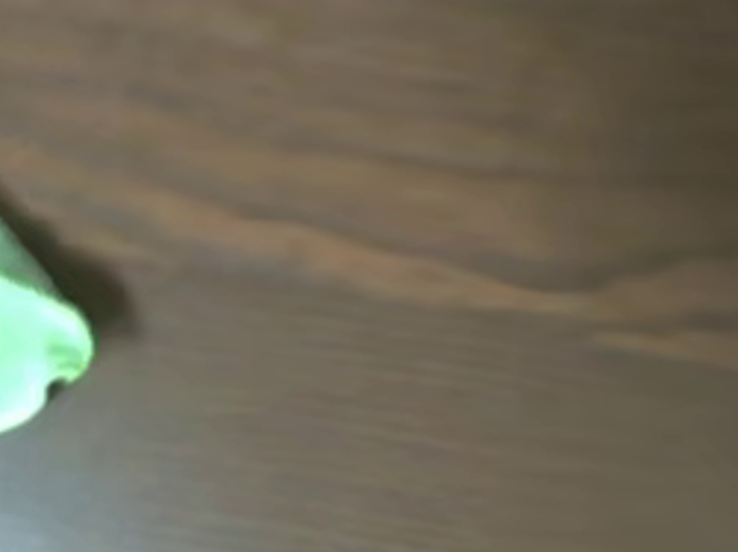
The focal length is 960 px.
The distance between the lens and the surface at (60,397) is 304 mm.
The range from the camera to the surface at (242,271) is 317 mm.
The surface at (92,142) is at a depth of 317 mm.
